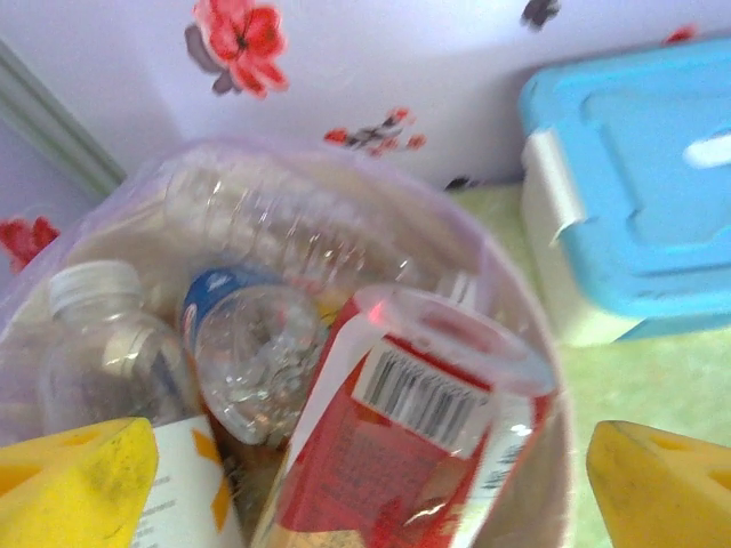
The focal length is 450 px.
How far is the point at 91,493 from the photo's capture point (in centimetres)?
7.8

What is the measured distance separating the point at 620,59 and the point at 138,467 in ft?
1.55

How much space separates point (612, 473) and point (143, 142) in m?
0.52

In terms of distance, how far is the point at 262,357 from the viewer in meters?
0.20

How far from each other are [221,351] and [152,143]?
14.75 inches

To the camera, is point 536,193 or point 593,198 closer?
point 593,198

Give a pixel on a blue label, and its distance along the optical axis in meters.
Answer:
[216, 289], 0.218 meters

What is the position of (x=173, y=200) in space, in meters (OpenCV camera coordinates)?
(-0.101, -0.038, 0.234)

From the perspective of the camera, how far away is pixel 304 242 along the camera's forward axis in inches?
9.14

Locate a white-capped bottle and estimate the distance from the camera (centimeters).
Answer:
[97,331], 22.8 centimeters

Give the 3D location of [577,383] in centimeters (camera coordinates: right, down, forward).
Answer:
(21.4, 11.1, 45.1)

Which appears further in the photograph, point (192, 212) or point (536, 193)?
point (536, 193)

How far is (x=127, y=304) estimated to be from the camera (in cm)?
23.0

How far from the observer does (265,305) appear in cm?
21.1

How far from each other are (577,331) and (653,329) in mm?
67

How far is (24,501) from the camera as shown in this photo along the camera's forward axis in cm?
6.4

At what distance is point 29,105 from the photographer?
402 millimetres

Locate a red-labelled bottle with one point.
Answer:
(406, 440)

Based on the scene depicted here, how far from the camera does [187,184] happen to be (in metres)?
0.23

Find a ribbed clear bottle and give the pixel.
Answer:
[275, 223]
